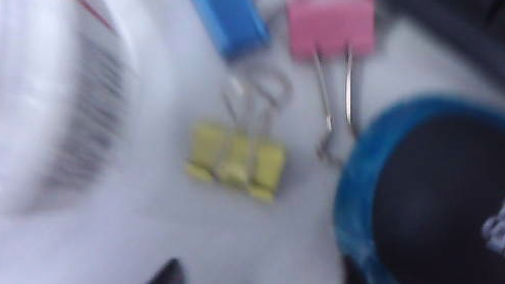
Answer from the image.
Along the gripper's pointing direction, would the small pale-yellow binder clip at [238, 157] lie beyond a 2.2 inches advance?
Options: No | Yes
-> No
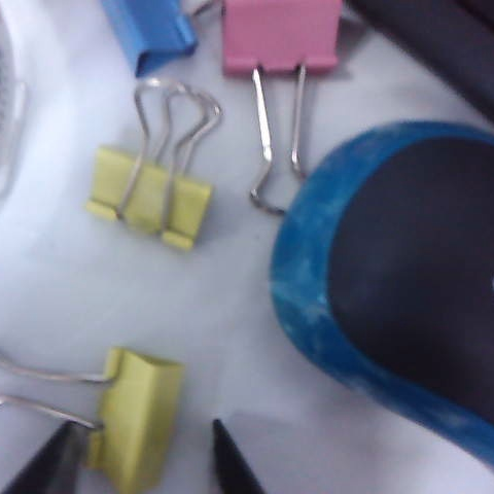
Along the gripper's pointing direction, would the pink clip at [280, 35] lie beyond a 3.1 inches advance?
Options: Yes | No
-> No
